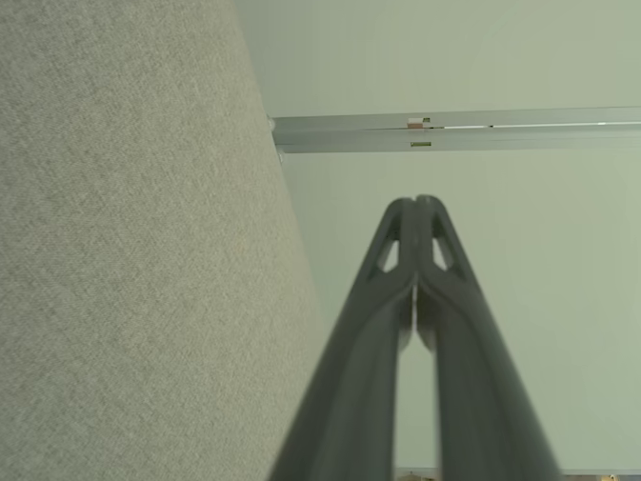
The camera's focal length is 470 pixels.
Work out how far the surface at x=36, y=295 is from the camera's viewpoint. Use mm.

~188 millimetres

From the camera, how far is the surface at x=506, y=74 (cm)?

~60.9 centimetres

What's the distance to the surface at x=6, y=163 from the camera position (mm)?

~172 millimetres

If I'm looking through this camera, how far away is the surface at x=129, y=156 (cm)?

~22.9 centimetres

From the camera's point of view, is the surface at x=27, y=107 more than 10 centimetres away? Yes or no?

Yes

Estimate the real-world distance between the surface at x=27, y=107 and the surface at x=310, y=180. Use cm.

~64.5 centimetres

